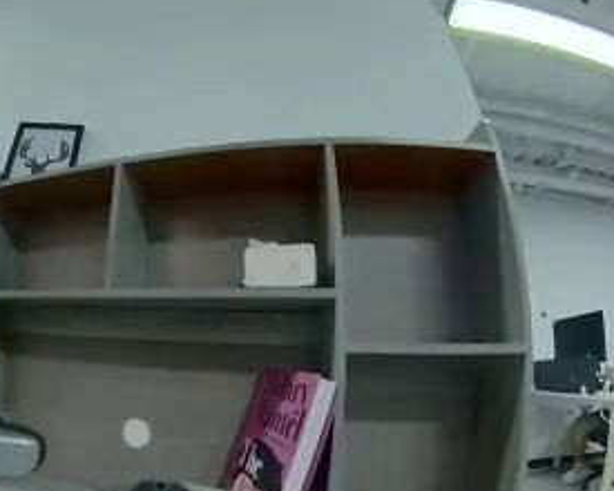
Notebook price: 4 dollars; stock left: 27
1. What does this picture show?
It shows a grey shelving unit holding a small white object and a leaning pink book, with a framed antler picture on top and part of an office to the right.
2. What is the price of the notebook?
The notebook costs 4 dollars.
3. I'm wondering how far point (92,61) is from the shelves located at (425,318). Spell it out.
Ninety-five centimetres.
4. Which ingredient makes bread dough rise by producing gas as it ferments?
Yeast
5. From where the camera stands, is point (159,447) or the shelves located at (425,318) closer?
Point (159,447).
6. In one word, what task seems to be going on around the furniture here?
Shelving
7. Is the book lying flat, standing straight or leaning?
The book is leaning at an angle.
